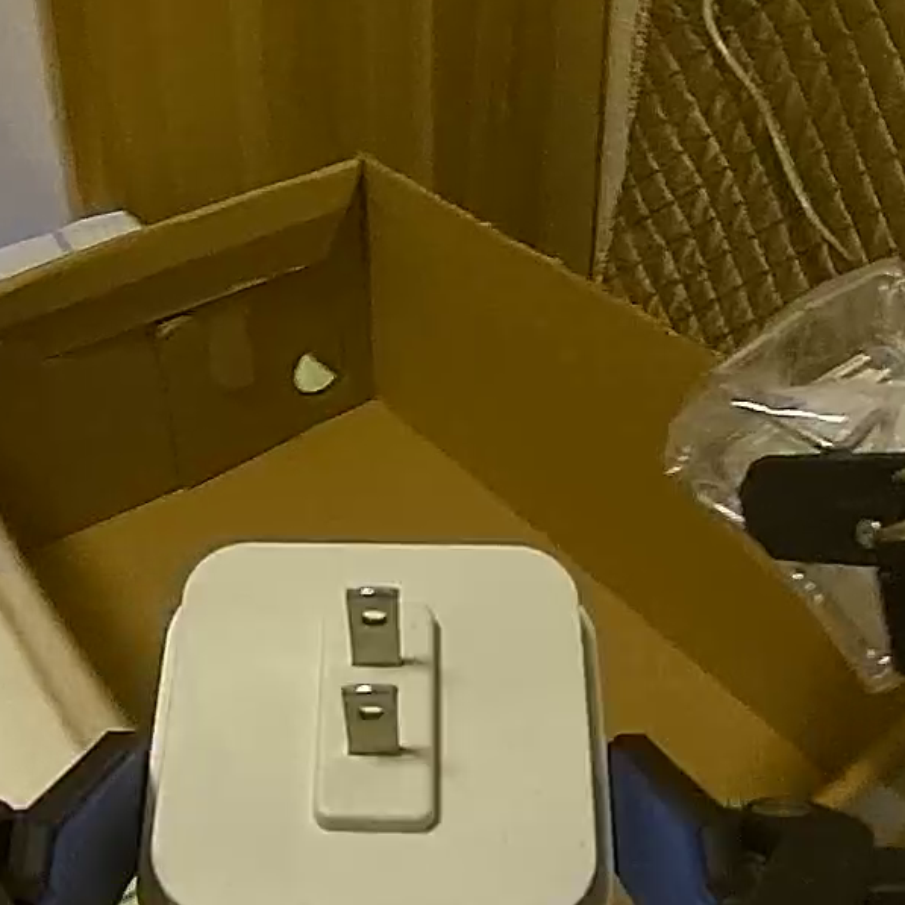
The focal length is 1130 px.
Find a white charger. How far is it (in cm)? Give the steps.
Position in the image: (381, 816)
Edge pixels: (151, 769), (604, 777)
Size in the image = √((604 - 151)² + (777 - 769)²) = 453 px
Actual size ≈ 5.5 cm
Depth = focal length · actual size / size in the image = 1130 · 5.5 / 453 = 13.7 cm
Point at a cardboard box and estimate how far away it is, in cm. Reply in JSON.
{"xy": [313, 358], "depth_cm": 50.9}
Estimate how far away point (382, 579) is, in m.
0.150
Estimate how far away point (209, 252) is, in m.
0.443
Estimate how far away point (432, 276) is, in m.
0.462
